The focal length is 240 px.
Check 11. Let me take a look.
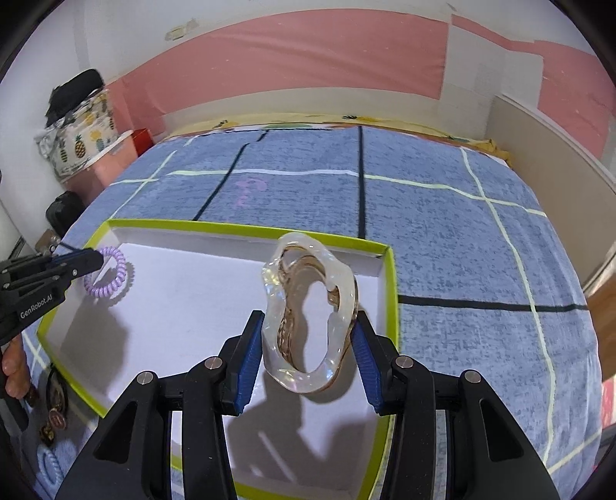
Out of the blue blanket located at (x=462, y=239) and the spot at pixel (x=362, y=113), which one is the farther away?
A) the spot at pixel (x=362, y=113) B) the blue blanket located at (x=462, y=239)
A)
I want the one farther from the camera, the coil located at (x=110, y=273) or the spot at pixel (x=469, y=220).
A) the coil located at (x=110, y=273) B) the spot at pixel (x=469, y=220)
B)
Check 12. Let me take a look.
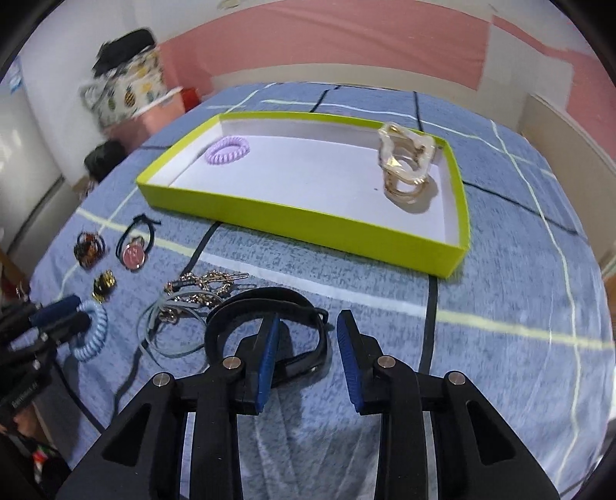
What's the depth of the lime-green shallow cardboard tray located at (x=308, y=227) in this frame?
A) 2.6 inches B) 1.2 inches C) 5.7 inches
C)
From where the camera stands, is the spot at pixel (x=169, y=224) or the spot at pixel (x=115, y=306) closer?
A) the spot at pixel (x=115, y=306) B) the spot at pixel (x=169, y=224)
A)
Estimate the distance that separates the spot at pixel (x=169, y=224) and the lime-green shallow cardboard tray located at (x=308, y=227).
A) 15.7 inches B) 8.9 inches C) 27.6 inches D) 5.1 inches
D)
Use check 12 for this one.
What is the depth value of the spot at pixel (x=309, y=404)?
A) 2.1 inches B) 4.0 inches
B)
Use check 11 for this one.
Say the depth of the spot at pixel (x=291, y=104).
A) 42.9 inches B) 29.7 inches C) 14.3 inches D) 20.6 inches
A)
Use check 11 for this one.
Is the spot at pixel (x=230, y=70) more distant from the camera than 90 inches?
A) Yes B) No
B)
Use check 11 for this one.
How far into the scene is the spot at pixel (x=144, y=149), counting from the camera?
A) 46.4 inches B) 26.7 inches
A)
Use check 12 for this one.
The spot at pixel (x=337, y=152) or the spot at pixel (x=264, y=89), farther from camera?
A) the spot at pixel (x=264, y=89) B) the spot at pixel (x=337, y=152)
A)
